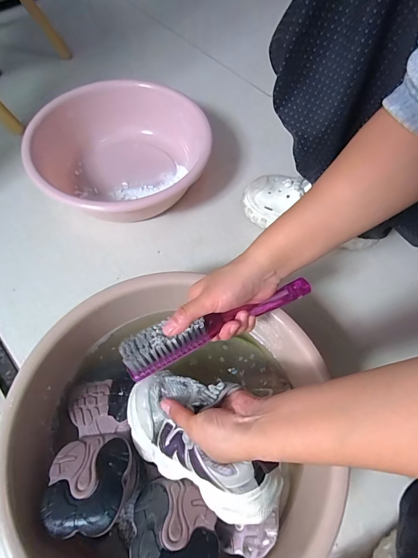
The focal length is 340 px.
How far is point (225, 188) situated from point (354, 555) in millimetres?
631

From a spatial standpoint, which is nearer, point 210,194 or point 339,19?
point 339,19

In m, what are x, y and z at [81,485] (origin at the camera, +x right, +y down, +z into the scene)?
(-0.132, 0.213, 0.350)

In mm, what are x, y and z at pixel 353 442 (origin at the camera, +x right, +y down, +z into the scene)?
(107, 121, 250)

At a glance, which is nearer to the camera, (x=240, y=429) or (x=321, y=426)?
(x=321, y=426)

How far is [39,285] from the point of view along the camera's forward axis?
591mm

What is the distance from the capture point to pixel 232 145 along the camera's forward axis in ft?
2.592

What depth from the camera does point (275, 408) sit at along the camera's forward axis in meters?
0.306

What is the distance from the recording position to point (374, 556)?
15.97 inches

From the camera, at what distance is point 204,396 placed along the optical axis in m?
0.393

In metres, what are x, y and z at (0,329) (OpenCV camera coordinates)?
(-0.336, 0.082, 0.546)

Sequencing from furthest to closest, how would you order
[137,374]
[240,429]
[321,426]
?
[137,374]
[240,429]
[321,426]

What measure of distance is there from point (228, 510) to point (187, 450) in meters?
0.072

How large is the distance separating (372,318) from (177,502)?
41.9 centimetres

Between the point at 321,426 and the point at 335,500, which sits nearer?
the point at 321,426

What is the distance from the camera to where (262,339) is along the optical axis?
47.6 cm

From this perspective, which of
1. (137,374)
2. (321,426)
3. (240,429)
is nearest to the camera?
(321,426)

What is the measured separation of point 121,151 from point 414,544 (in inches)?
30.66

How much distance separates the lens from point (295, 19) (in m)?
0.334

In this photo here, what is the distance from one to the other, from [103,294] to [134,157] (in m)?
0.431

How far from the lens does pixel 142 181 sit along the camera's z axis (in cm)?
70.6

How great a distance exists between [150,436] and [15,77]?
3.269ft

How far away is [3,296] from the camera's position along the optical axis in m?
0.577
